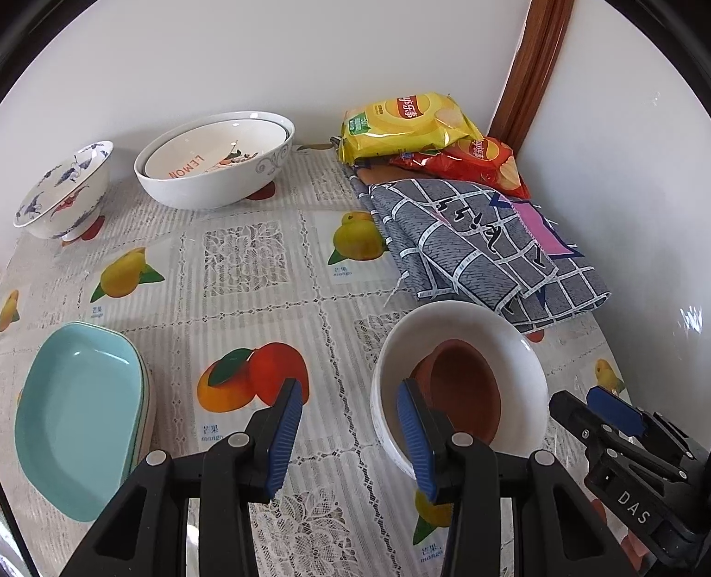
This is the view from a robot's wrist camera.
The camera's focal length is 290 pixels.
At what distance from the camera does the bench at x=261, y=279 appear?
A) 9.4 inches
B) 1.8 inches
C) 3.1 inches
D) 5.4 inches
A
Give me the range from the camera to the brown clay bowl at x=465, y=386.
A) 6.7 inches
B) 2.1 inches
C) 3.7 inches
A
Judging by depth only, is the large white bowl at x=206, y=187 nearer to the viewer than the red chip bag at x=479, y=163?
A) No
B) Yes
B
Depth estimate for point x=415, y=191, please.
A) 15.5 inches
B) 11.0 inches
B
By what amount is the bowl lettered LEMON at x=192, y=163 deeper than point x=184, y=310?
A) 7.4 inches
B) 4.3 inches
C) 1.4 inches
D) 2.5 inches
B
